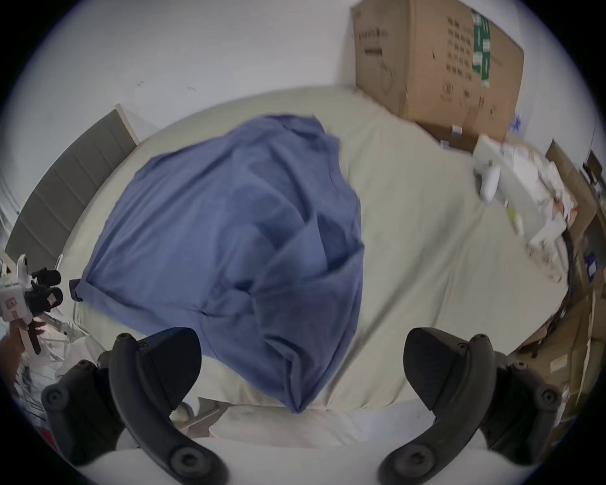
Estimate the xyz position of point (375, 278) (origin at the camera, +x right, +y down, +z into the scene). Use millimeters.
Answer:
(77, 38, 183)

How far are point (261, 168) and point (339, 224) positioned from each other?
0.174 metres

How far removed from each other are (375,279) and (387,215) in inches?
3.60

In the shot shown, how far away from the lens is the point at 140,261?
0.730ft

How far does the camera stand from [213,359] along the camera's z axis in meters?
0.162

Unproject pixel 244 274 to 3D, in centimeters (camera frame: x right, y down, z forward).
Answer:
(-6.7, 3.7, 20.1)

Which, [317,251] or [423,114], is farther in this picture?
[423,114]

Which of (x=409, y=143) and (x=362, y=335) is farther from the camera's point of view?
(x=409, y=143)

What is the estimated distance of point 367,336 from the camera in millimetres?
156

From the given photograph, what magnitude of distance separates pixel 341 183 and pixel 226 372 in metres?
0.287

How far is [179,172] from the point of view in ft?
1.106

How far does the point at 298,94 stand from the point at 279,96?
0.088m

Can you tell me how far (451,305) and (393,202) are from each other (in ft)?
0.511

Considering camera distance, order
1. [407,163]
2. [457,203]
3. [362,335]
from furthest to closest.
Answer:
[407,163], [457,203], [362,335]

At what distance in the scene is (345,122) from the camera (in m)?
0.397

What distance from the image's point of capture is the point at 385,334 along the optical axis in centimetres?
15.3

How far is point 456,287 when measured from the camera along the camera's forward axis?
164mm

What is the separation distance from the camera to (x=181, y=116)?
31.96 inches

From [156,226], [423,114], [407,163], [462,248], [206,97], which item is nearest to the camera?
[462,248]

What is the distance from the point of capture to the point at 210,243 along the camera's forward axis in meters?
0.228

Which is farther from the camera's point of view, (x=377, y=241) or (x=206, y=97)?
(x=206, y=97)

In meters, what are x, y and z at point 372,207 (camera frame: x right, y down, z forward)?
(0.093, -0.047, 0.234)

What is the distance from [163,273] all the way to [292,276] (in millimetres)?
189
